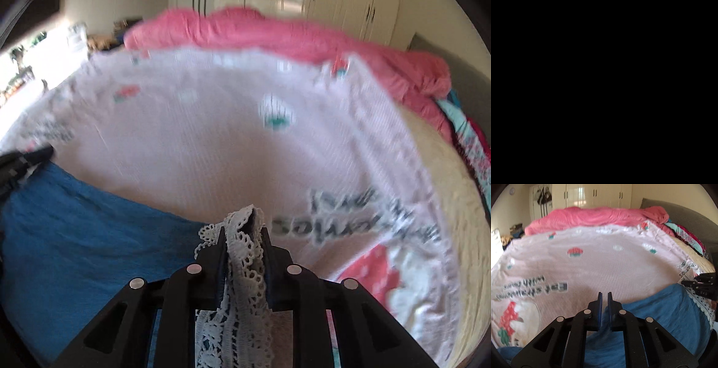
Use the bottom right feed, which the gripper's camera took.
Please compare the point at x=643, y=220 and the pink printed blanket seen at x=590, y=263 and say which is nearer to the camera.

The pink printed blanket seen at x=590, y=263

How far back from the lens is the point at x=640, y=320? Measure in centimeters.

6.7 centimeters

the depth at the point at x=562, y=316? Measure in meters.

0.124 meters

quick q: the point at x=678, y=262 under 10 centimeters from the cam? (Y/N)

N

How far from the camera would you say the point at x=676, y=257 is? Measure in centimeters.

28.5 centimeters

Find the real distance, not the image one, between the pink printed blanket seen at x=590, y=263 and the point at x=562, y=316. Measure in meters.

0.151 meters

